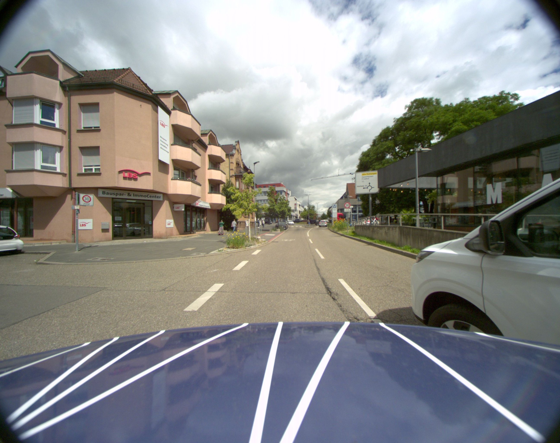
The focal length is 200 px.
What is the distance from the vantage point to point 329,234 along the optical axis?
21542 millimetres

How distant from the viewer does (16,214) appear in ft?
44.9

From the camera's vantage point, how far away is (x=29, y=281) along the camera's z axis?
591 cm

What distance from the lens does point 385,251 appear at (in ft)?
29.8

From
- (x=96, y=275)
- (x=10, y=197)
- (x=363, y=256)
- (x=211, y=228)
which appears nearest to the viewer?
(x=96, y=275)

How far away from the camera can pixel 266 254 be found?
32.4 ft

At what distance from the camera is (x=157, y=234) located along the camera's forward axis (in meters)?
15.1

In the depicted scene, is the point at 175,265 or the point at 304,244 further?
the point at 304,244

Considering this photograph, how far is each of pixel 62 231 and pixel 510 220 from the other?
24.0 meters

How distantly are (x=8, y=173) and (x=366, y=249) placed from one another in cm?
2122

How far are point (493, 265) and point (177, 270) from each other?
7.96 metres

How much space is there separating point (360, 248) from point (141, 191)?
15.0 m

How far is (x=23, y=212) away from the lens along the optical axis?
538 inches

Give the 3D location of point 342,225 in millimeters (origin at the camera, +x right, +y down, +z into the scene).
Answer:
(6732, 204, 21652)

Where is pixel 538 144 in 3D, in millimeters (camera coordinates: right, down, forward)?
(8586, -2632, 6572)

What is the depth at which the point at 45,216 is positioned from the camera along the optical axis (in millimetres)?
12876

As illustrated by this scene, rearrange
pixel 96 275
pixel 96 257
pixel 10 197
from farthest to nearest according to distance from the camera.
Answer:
pixel 10 197 → pixel 96 257 → pixel 96 275

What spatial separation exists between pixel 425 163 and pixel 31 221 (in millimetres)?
25210

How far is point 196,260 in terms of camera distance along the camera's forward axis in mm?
8679

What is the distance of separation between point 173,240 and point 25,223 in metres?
9.14

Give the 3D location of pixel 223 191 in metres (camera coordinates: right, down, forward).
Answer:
(-7.56, -4.14, 25.78)

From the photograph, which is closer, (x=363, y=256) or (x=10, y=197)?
(x=363, y=256)
